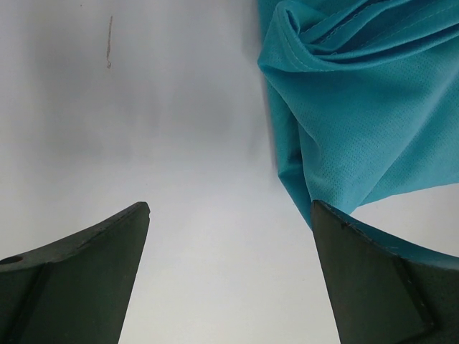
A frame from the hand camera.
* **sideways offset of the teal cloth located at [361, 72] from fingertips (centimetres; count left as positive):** -7.3
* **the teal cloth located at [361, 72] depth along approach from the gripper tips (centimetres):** 5.3
